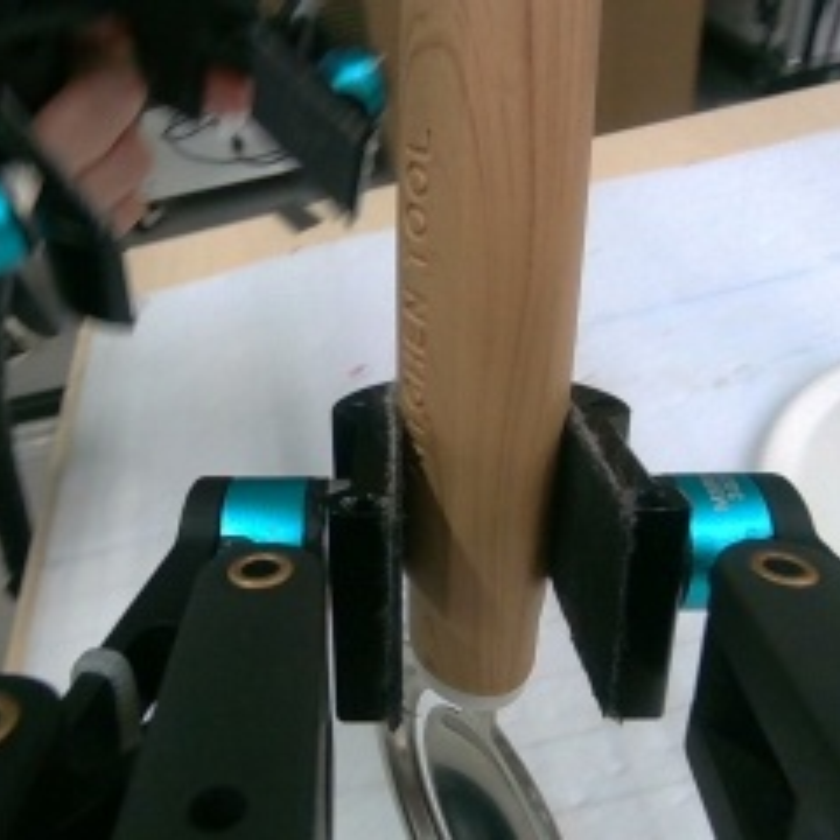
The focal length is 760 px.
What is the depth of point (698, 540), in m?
0.07
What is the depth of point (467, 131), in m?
0.08
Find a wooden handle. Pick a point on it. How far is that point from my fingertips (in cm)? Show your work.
Where the fingertips would meet: pixel (456, 462), depth: about 11.2 cm
Wooden handle: pixel (495, 85), depth: about 7.6 cm
Ahead = object depth - fingertip depth = 7.6 - 11.2 = -3.6 cm
Right of the fingertips: about 0.1 cm
Down from the fingertips: about -4.0 cm
Straight-line distance = sqrt(ahead^2 + right^2 + down^2) = sqrt((-3.6)^2 + 0.1^2 + (-4.0)^2) = 5.4 cm
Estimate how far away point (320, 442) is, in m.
0.34
